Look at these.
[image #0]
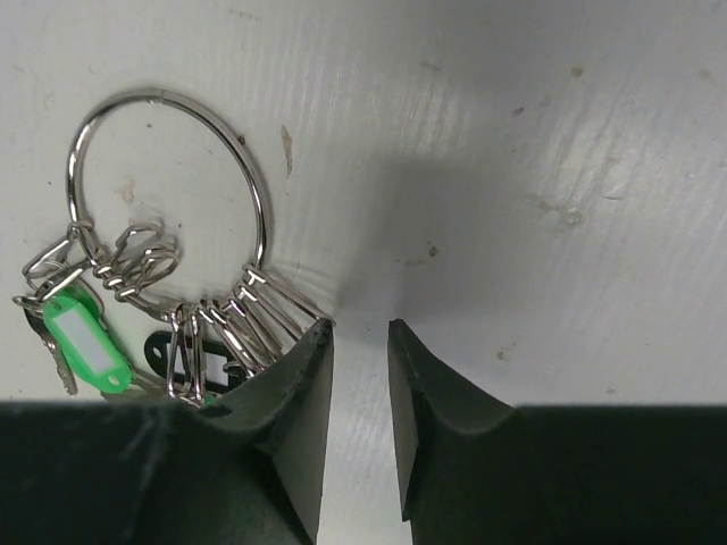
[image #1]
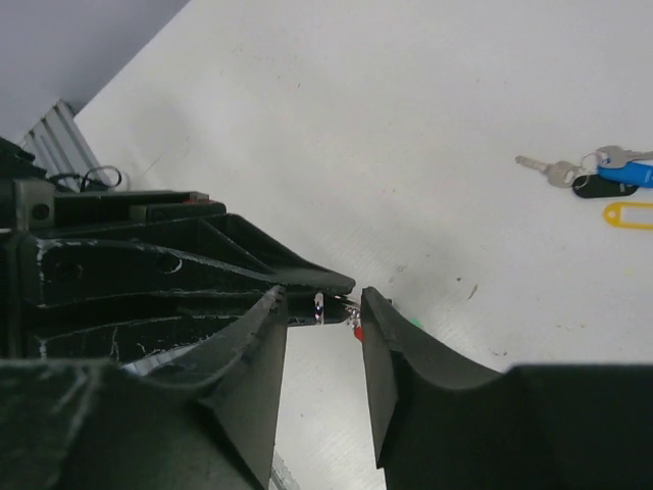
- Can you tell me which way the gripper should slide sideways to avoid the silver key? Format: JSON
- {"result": "left"}
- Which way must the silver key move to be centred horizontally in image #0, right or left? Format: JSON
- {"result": "right"}
